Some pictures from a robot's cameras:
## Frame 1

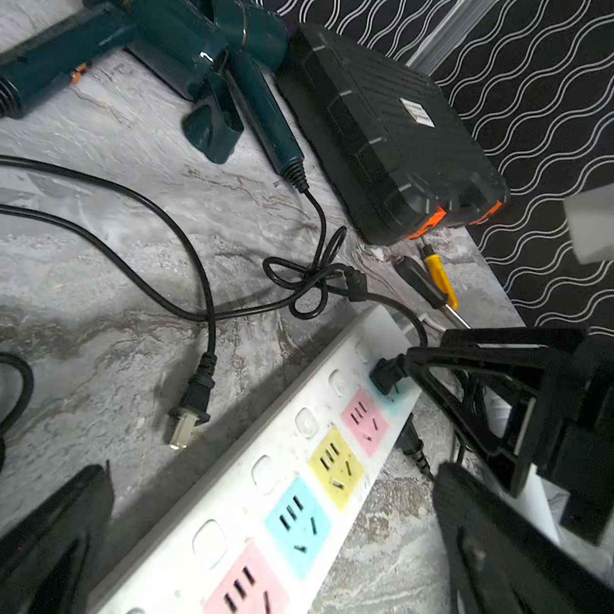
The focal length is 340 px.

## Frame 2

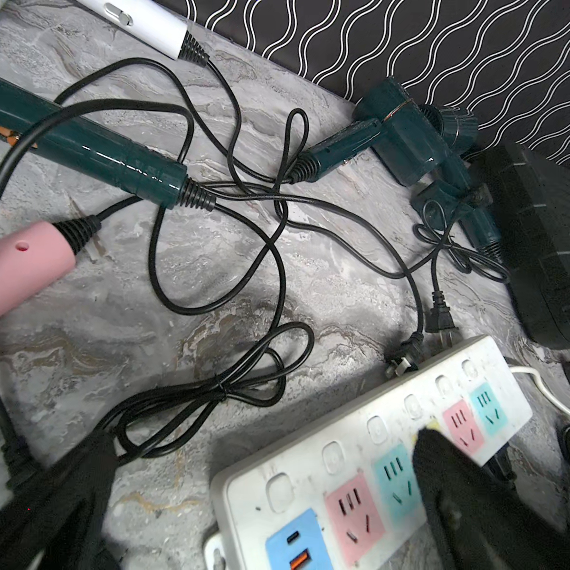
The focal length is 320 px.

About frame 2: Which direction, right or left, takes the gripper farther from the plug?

left

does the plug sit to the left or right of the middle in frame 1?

left

